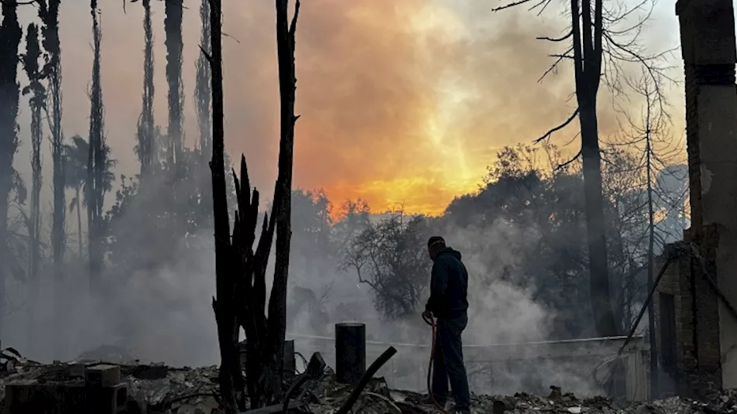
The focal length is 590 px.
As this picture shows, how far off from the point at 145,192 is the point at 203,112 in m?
7.00

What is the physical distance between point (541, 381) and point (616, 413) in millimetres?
9417

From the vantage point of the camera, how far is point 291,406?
3421mm

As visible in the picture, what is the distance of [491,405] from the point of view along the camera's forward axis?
727cm

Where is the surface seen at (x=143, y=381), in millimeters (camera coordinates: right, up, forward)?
(-3095, -2398, 7918)

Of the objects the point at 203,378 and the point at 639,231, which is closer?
the point at 203,378

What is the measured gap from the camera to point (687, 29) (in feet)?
30.7

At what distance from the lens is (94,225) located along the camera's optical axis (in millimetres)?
38337

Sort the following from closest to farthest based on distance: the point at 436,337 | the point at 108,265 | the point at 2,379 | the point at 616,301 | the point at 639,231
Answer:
1. the point at 436,337
2. the point at 2,379
3. the point at 616,301
4. the point at 639,231
5. the point at 108,265

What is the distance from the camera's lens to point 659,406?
7.38 meters

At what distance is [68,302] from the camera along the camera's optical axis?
33.8 meters

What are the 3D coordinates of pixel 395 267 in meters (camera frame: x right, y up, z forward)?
(1.19, -2.68, 26.31)

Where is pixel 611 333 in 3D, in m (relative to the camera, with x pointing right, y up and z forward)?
(6.12, -3.21, 15.40)

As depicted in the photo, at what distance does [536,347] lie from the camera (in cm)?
1598

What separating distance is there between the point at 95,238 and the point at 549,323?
2829cm

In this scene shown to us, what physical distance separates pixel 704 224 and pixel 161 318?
83.0 feet

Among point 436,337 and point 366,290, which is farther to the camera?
point 366,290

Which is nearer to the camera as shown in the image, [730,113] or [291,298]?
[730,113]

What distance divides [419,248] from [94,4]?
22046 millimetres

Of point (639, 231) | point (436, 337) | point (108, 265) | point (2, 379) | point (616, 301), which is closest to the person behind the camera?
point (436, 337)

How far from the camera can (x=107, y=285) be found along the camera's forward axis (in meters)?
32.8

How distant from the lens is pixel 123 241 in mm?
35702

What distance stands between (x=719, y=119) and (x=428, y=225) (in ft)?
64.5
